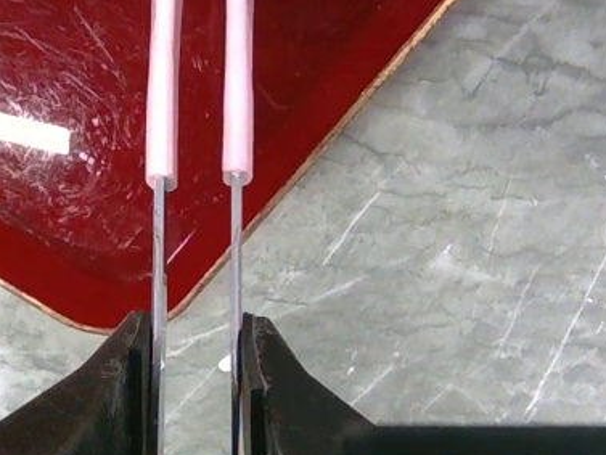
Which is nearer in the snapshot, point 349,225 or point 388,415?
point 349,225

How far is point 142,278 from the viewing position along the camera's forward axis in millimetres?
229

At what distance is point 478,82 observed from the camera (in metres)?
0.219

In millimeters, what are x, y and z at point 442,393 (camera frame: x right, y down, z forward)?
(52, 63, 270)

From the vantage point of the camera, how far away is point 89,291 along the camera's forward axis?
22.1 cm

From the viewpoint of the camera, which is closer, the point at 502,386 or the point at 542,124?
the point at 542,124

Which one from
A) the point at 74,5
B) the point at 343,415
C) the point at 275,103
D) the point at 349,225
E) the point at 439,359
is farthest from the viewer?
the point at 439,359

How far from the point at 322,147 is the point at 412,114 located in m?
0.038

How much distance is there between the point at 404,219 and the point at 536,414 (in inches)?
4.10

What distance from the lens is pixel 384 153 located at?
0.739 feet

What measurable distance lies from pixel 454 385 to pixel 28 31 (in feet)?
0.633

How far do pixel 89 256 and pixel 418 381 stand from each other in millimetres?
130

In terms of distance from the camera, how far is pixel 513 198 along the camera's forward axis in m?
0.238

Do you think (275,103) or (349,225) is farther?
(349,225)

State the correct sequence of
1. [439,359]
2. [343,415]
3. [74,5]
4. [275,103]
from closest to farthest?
[343,415] → [74,5] → [275,103] → [439,359]

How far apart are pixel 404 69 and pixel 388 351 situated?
102 mm

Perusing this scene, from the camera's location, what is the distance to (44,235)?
0.718ft

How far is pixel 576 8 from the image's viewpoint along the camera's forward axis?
0.702 feet

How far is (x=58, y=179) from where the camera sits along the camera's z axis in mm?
212

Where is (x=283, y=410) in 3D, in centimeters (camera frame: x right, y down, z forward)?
(-0.3, 2.4, 9.2)

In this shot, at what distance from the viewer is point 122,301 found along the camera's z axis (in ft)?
0.740

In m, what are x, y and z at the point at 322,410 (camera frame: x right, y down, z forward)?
(0.002, 0.024, 0.093)

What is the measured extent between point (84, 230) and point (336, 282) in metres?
0.087
